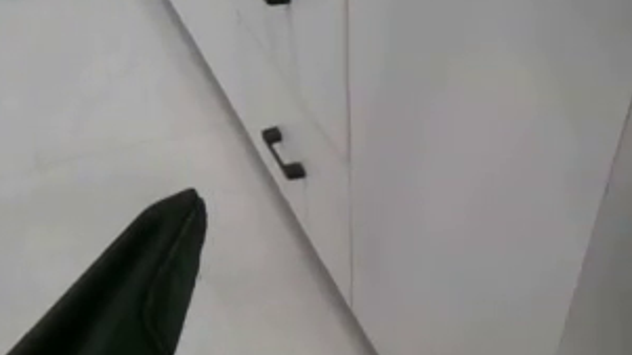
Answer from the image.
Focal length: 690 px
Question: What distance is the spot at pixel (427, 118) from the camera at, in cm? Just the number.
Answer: 45.7

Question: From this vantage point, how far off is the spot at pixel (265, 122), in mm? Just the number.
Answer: 946

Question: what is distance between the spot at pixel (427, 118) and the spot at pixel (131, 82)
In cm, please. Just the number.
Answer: 105.9

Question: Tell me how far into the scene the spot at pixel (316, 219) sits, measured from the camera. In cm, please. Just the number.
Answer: 82.3

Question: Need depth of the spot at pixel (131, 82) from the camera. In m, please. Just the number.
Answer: 1.415

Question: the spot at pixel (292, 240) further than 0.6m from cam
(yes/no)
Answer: Yes

